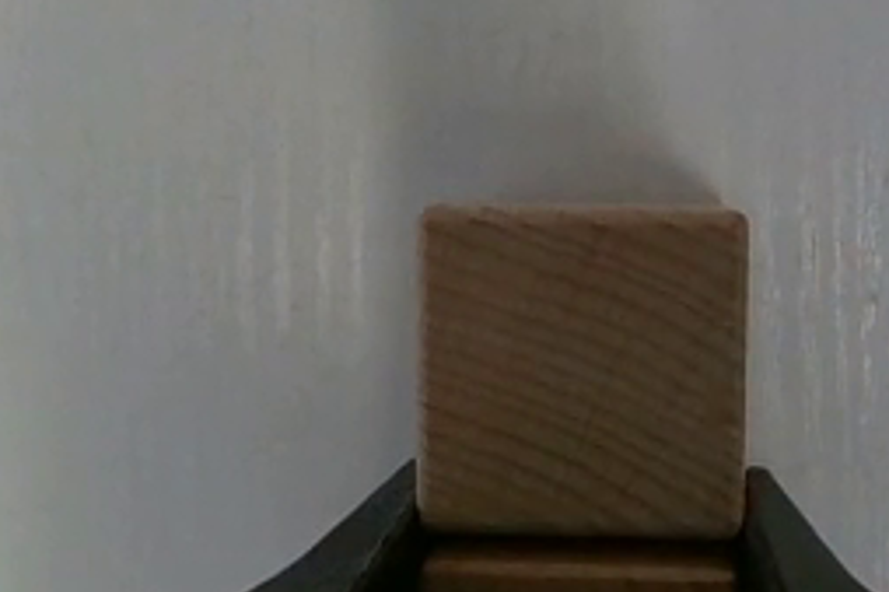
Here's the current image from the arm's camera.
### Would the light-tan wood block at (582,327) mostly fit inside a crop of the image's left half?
No

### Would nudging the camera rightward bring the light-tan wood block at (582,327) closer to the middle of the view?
Yes

